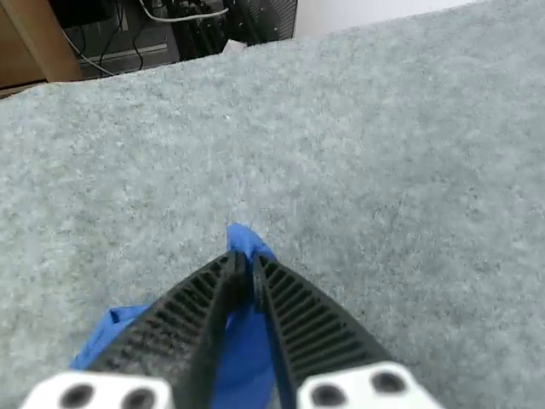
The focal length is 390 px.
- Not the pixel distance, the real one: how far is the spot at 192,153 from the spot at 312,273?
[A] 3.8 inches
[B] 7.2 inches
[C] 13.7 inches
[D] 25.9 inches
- [A] 3.8 inches
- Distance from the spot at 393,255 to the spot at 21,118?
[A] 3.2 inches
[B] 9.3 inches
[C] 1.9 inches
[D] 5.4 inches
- [B] 9.3 inches
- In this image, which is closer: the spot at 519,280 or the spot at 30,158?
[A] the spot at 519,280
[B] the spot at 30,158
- [A] the spot at 519,280
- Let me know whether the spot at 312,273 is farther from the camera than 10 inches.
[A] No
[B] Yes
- [A] No
